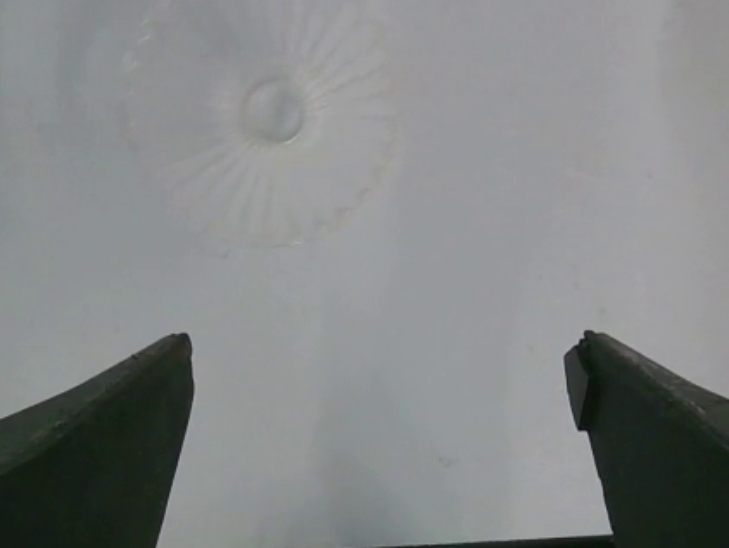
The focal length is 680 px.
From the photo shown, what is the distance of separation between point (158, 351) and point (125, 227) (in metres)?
0.194

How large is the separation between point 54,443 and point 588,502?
33.2 cm

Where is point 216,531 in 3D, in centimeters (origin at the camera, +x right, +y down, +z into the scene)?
(-7.4, 12.9, 34.3)

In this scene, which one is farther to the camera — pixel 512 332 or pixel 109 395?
pixel 512 332

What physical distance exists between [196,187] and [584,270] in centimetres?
19.3

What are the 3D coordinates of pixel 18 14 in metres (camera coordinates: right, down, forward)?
(-0.147, -0.110, 0.289)

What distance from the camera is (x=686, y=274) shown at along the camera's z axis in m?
0.341

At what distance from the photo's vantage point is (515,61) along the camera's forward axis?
0.313 m

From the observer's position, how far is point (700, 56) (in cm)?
32.1

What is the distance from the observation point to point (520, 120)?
0.318m

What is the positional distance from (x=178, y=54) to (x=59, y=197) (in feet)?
0.272

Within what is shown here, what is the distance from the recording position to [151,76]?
0.299m

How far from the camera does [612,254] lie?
0.335 metres

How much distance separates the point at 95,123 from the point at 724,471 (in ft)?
0.942

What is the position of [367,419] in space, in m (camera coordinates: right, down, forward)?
(0.002, 0.072, 0.339)

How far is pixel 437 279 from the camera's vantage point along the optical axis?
1.079 feet

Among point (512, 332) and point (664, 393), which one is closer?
point (664, 393)

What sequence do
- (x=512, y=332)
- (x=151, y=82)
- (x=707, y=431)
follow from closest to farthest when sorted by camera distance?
(x=707, y=431), (x=151, y=82), (x=512, y=332)

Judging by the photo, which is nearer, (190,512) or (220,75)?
(220,75)

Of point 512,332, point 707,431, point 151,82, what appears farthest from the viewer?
point 512,332

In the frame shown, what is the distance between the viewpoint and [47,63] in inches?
11.57

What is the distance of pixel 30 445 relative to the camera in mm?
88

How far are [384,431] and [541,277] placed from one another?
0.362 feet
